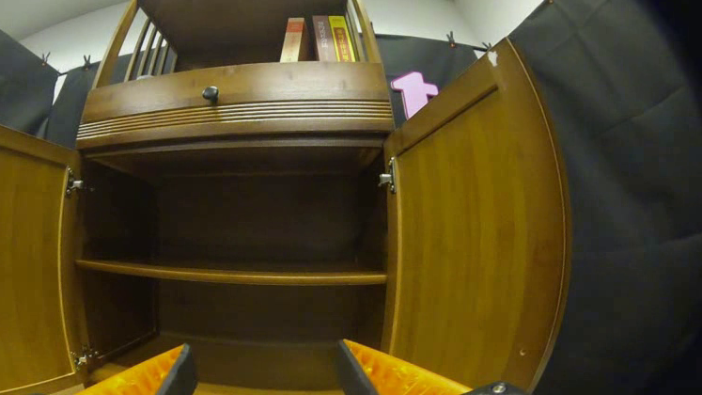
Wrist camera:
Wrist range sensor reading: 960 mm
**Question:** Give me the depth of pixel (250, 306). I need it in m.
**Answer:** About 0.695 meters.

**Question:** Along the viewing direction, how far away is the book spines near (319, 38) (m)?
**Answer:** About 0.621 meters.

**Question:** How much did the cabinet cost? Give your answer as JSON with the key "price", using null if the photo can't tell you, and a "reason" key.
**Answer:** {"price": null, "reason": "The photo doesn't show what the cabinet cost."}

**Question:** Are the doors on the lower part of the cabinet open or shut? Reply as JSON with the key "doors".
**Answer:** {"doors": "open"}

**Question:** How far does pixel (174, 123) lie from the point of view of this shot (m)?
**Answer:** About 0.403 meters.

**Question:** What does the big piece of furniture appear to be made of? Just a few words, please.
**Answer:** Brown wood

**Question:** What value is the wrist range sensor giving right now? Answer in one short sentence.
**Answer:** The wrist range sensor reads 960 mm.

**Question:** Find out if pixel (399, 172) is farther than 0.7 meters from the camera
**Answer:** No.

